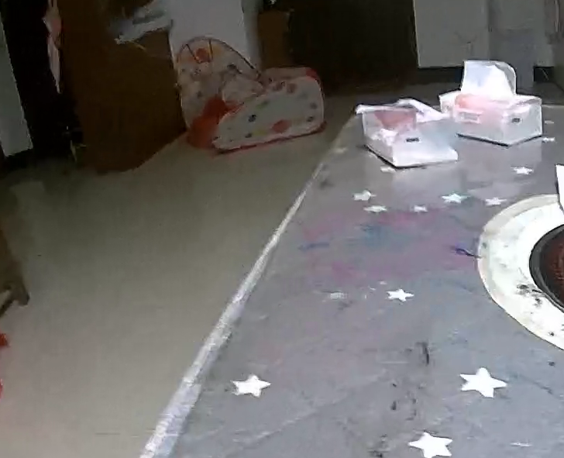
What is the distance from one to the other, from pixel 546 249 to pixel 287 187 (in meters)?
2.282

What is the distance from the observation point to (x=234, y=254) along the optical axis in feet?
7.055

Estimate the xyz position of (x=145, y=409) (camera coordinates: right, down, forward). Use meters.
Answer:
(-0.363, 0.450, 1.412)

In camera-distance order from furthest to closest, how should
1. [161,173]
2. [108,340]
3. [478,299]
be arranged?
[161,173] > [108,340] > [478,299]

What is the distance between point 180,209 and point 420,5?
9.513 ft

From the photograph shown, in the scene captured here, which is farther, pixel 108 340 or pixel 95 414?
pixel 108 340

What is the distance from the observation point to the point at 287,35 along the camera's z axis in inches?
168.97

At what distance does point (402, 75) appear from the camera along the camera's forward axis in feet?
15.145

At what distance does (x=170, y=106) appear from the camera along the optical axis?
4.060m

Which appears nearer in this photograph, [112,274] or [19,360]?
[19,360]

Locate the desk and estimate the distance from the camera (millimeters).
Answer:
(356, 364), 349 millimeters

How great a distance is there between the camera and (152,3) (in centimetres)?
387.4

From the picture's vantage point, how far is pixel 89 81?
354.3 centimetres

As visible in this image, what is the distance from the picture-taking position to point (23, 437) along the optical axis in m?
1.394

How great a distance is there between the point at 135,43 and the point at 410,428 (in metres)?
3.870

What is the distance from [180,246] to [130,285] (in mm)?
307

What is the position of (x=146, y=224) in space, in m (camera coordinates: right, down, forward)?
(-0.632, -0.039, 2.665)

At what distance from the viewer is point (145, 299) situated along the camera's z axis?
1966 mm
